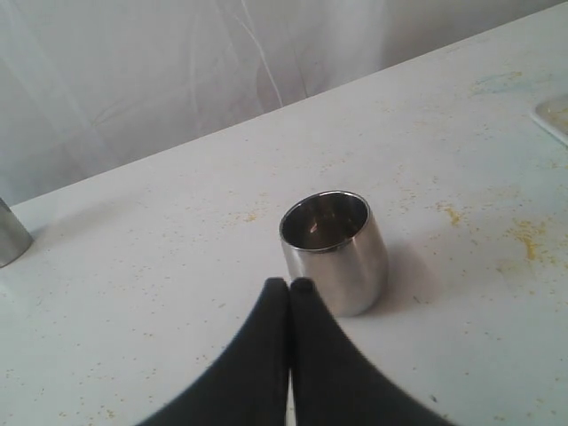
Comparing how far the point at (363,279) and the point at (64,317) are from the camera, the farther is the point at (64,317).
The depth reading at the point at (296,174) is 52.5 centimetres.
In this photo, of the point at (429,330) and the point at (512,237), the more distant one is the point at (512,237).
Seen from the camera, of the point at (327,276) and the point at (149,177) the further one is the point at (149,177).
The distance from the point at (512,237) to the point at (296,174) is 25.0 centimetres.
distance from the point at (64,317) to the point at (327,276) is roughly 28.9 centimetres
